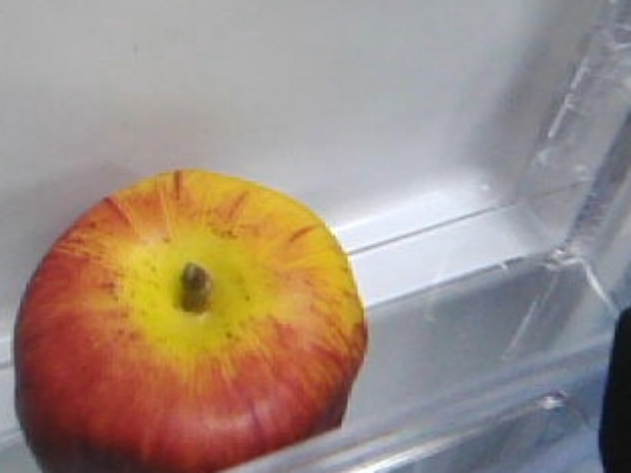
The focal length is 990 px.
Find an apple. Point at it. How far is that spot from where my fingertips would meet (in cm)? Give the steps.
Where the fingertips would meet: pixel (293, 370), depth ≈ 12.0 cm
Apple: pixel (187, 343), depth ≈ 17.4 cm
Ahead = object depth − fingertip depth = 17.4 − 12.0 = 5.4 cm
Right of the fingertips ≈ -1.8 cm
Down from the fingertips ≈ 0.9 cm
Total distance = √(ahead² + right² + down²) = √(5.4² + (-1.8)² + 0.9²) = 5.8 cm
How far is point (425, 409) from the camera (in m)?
0.174
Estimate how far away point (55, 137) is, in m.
0.197
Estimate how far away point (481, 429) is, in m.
0.188
